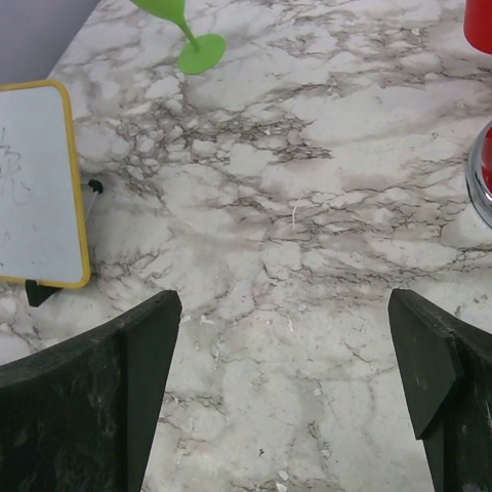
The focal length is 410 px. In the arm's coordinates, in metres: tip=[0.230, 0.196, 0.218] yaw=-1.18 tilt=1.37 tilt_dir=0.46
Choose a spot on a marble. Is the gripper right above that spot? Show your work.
Marble: pixel (285, 187)
Going straight down, the gripper lands at: (372, 380)
Gap right in the picture ~ -0.072 m
Gap up in the picture ~ 0.200 m
Picture right, in the arm's axes = (cos(yaw), sin(yaw)) = (cos(-1.18), sin(-1.18)) = (0.381, -0.925)
Picture up, in the arm's axes = (-sin(yaw), cos(yaw)) = (0.925, 0.381)
Move = gap right * picture right + gap up * picture up = -0.072 * (0.381, -0.925) + 0.200 * (0.925, 0.381) = (0.158, 0.143) m
New position = tip + move = (0.230, 0.196) + (0.158, 0.143) = (0.388, 0.339) m
Length of the move = sqrt(0.158**2 + 0.143**2) = 0.213 m
Lined up (within 0.02 m)? 0.213 >= 0.02, so no
